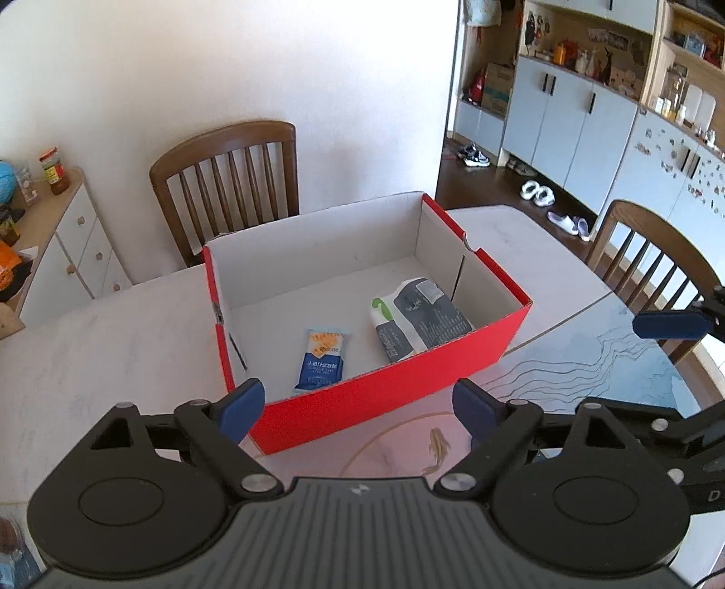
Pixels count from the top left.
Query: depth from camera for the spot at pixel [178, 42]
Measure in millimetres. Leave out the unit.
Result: 612
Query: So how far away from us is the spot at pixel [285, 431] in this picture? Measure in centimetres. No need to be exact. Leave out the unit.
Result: 26
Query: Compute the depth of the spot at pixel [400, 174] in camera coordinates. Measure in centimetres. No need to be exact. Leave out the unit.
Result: 126
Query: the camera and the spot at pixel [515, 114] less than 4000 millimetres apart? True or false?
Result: true
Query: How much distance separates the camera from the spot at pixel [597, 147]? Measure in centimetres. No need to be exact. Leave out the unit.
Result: 152
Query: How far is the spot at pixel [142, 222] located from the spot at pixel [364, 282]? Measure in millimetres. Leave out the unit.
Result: 916
